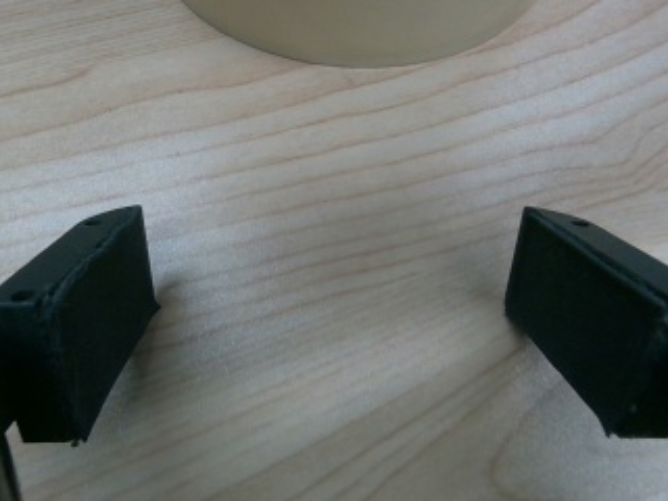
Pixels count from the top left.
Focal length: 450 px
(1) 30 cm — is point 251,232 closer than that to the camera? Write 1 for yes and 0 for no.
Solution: 1
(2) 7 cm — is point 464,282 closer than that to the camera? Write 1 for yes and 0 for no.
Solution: 0
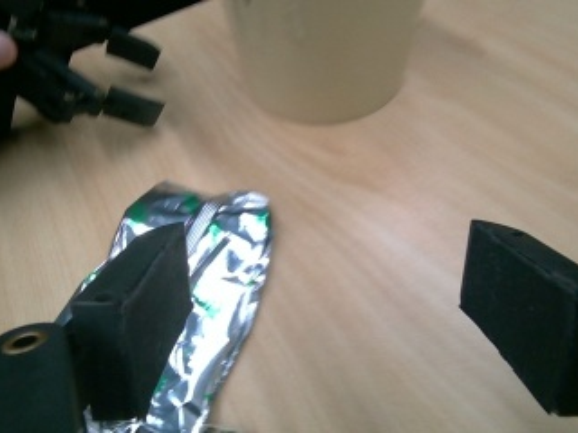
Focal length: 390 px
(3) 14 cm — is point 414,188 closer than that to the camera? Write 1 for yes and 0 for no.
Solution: 0
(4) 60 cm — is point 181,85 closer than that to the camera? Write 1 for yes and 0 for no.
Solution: 1
